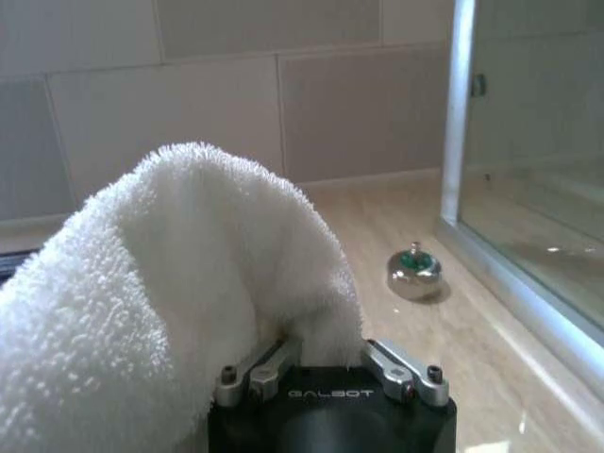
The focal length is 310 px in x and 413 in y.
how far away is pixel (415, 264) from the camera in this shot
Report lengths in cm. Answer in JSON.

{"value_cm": 50.0}

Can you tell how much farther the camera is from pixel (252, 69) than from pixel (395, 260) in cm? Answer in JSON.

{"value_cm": 34.8}

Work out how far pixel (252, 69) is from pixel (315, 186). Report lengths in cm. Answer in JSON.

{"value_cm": 31.4}

